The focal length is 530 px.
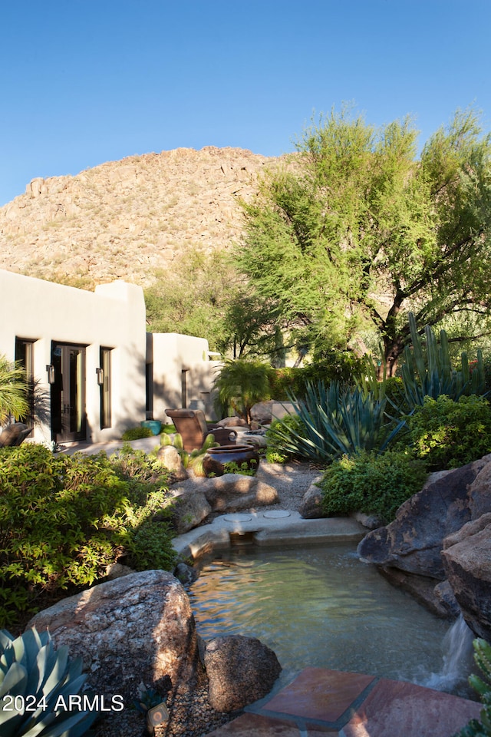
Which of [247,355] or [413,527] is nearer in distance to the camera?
[413,527]

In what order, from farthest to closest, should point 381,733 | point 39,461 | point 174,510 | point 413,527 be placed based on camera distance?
1. point 174,510
2. point 413,527
3. point 39,461
4. point 381,733

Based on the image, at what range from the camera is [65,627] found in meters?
3.12

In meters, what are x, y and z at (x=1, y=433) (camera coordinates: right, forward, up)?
(-4.47, 9.77, -1.19)

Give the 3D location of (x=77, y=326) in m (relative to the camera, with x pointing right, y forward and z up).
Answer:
(-4.36, 13.91, 1.09)

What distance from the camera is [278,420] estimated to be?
10836 mm

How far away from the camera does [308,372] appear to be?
66.5 ft

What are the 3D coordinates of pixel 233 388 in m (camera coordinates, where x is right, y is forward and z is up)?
(-0.43, 19.44, -0.74)

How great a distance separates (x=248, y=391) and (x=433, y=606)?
15068 mm

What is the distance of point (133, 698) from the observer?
9.27ft

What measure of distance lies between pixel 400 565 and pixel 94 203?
57909mm

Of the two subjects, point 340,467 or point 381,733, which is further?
point 340,467

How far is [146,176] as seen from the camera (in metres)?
62.3

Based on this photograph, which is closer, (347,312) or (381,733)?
(381,733)

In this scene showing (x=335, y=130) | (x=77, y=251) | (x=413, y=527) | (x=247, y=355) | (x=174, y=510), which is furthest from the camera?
(x=77, y=251)

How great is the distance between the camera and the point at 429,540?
4.94 m

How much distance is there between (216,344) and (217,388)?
460 inches

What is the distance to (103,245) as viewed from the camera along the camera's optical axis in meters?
49.7

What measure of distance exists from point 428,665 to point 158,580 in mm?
1825

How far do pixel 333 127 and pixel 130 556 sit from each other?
1825 centimetres

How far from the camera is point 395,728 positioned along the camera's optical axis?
242 cm

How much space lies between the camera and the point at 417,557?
491 cm

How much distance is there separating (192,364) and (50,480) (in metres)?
18.1
